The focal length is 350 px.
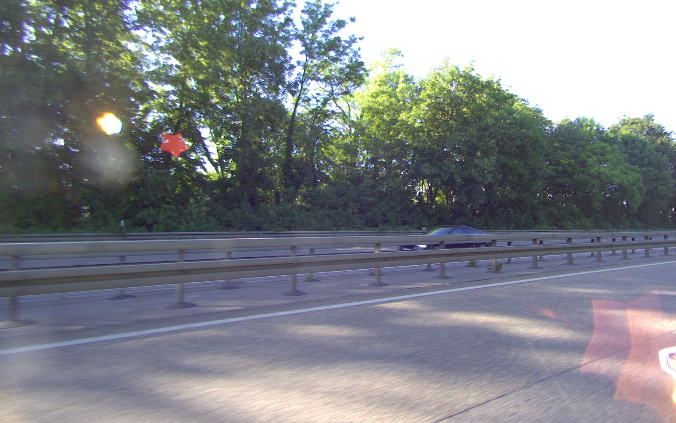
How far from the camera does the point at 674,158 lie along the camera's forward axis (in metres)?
46.3

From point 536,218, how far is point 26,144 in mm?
43110

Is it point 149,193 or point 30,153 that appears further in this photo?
point 149,193

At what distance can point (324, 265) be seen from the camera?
6.60 meters

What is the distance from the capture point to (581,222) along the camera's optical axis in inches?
1512

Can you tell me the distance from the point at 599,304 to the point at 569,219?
1618 inches

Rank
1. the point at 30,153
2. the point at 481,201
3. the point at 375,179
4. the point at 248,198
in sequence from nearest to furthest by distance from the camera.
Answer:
the point at 30,153
the point at 248,198
the point at 375,179
the point at 481,201

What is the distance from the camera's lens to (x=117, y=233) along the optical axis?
55.0 ft

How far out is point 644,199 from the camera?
47072 mm

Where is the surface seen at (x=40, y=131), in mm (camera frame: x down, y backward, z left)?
(-4107, -17975, 15549)

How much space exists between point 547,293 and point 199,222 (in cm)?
1894

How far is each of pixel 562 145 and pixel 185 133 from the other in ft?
134

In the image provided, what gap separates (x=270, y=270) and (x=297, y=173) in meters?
22.5

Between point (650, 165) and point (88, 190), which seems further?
point (650, 165)

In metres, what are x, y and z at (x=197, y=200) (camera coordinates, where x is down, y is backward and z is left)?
(-0.91, -23.63, 9.75)

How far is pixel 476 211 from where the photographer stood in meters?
34.3

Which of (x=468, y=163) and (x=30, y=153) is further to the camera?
(x=468, y=163)

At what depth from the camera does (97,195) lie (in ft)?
60.5

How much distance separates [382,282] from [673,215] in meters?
70.0

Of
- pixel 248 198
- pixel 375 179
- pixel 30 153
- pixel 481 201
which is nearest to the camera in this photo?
pixel 30 153

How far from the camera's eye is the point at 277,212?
2376 cm

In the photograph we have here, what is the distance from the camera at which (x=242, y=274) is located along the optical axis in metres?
5.83

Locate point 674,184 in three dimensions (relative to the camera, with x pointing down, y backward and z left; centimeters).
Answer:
(-384, -4725, -4548)
